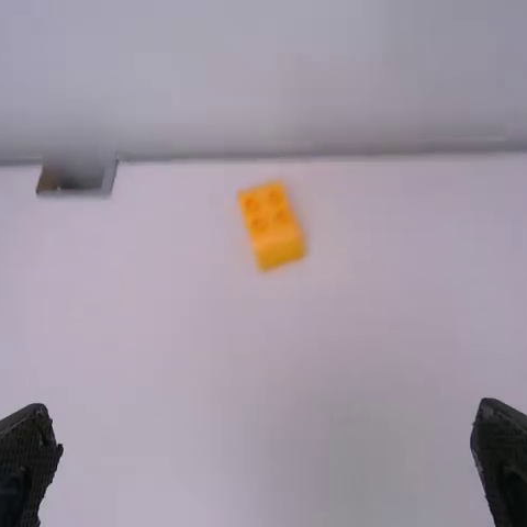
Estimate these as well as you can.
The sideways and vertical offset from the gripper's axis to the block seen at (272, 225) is 0.7cm to the right and 2.7cm down.
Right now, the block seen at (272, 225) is 20.1cm from the gripper tips.
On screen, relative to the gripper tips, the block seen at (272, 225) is higher.
